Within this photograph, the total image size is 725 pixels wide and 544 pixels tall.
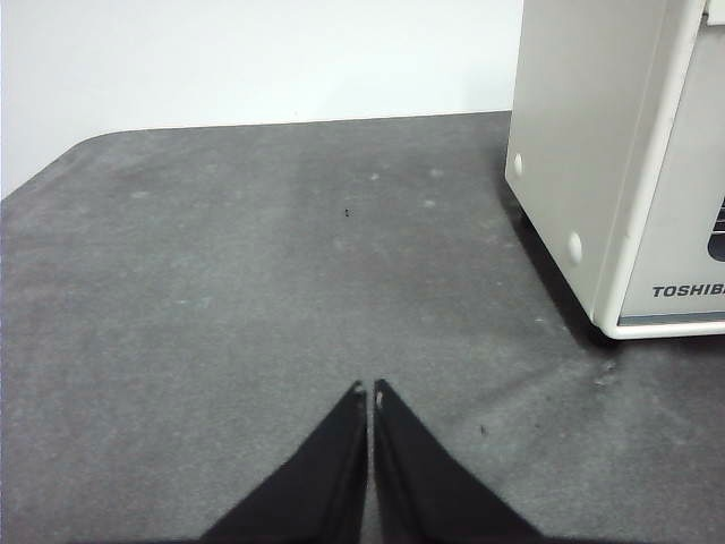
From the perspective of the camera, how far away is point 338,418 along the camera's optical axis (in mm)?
98

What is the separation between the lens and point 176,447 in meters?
0.257

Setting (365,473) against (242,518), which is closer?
(242,518)

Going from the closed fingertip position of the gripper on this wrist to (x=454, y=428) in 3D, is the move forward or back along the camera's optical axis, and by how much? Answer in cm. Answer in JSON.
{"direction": "forward", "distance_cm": 13.6}

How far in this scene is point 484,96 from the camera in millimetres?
703

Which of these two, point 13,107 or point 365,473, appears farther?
point 13,107

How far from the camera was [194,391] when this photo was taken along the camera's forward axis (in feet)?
0.948

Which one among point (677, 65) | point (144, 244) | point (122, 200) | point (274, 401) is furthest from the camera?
point (122, 200)

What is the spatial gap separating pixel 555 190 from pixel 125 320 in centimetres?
29.3

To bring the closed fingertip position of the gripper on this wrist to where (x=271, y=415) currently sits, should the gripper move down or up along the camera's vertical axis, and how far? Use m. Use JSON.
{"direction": "down", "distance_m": 0.046}

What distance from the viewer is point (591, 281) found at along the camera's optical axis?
27.5cm

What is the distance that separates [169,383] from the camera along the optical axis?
0.968 ft

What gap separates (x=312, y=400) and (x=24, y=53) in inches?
25.08

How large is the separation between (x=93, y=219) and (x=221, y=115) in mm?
276

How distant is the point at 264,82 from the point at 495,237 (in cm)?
41.5

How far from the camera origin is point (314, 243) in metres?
0.424

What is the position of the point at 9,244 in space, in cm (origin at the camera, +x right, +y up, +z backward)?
(-31.1, 2.5, -44.5)

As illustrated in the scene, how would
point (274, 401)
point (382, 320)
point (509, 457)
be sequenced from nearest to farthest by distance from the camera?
point (509, 457) < point (274, 401) < point (382, 320)

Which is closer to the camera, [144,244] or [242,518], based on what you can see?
[242,518]

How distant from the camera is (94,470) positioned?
24.8cm

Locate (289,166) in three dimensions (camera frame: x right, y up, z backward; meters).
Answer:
(-0.090, 0.118, -0.571)

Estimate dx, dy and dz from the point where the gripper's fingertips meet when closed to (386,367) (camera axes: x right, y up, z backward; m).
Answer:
(0.008, -0.025, -0.174)

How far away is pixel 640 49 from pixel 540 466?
186 millimetres

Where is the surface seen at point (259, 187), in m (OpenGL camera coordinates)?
(-0.113, 0.087, -0.525)

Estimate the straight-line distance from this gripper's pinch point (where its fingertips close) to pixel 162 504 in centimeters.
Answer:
16.1

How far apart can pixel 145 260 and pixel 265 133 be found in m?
0.315

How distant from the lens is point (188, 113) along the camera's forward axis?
69.1cm
